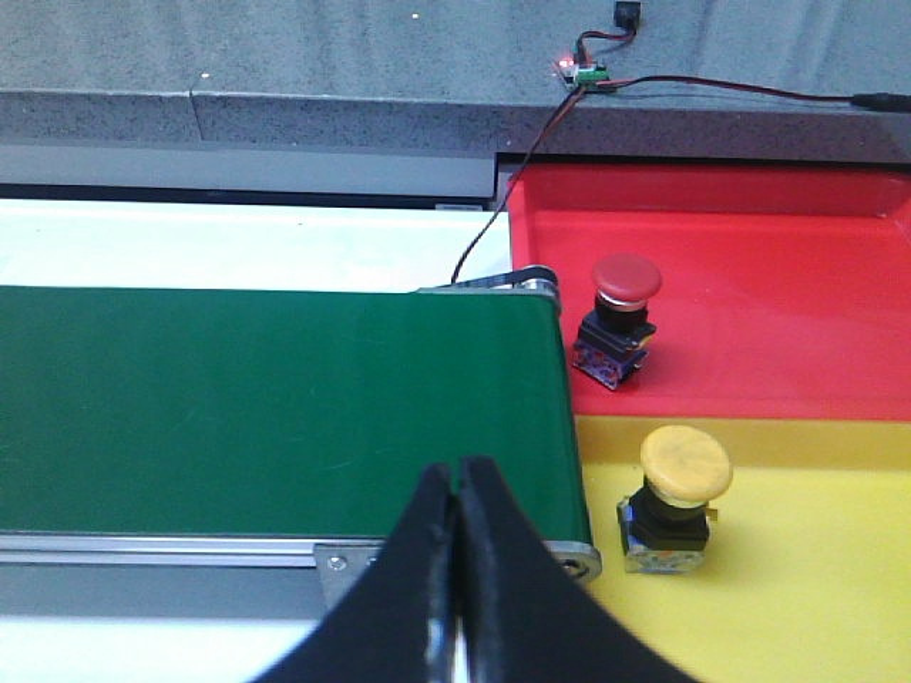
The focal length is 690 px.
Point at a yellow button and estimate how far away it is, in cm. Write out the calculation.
Pixel: (685, 463)
Endpoints: (642, 464), (730, 464)
Apparent span = 730 - 642 = 88 px
Physical span ≈ 3.6 cm
Depth = focal length * physical span / apparent span = 690 * 3.6 / 88 = 28.2 cm
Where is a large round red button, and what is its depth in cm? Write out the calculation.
Pixel: (628, 278)
Endpoints: (594, 278), (661, 278)
Apparent span = 661 - 594 = 67 px
Physical span ≈ 3.6 cm
Depth = focal length * physical span / apparent span = 690 * 3.6 / 67 = 37.1 cm
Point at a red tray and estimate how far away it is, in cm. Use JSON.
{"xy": [779, 312], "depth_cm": 47.8}
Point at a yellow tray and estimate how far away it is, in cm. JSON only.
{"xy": [799, 596], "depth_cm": 33.0}
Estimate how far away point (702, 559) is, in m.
0.327
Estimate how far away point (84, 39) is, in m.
0.566
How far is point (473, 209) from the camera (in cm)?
57.4
